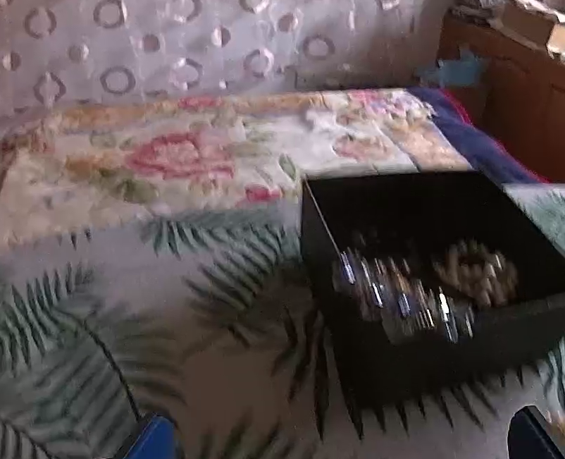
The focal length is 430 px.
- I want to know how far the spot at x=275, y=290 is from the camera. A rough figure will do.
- 26cm.
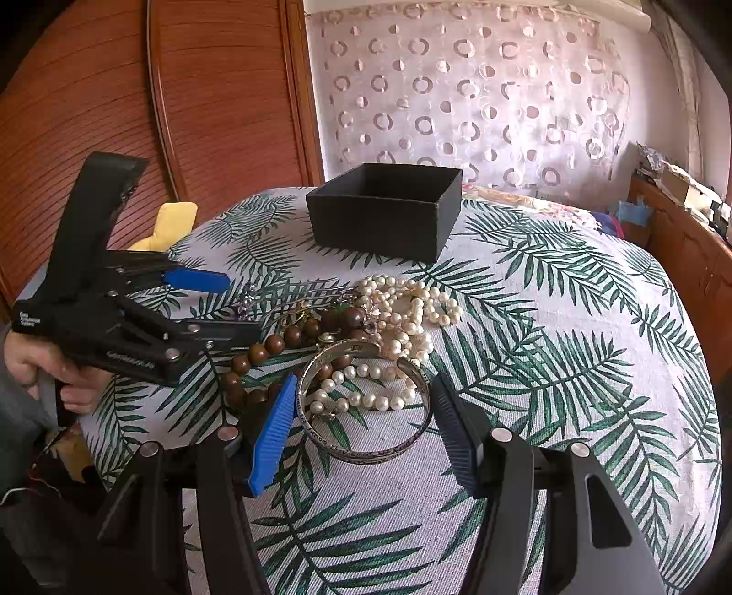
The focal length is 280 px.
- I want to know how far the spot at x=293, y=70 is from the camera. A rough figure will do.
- 95cm.
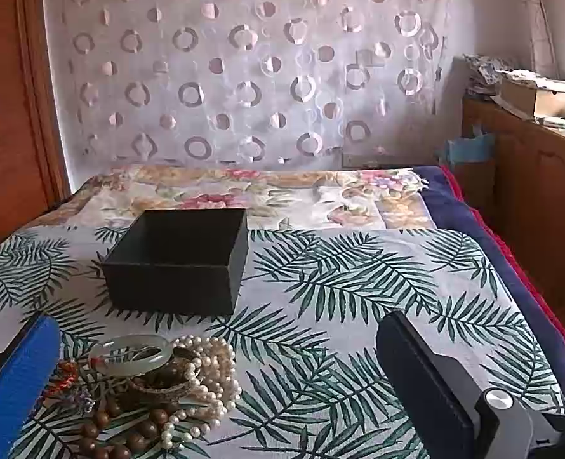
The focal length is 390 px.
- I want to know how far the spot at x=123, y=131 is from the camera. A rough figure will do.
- 217cm.
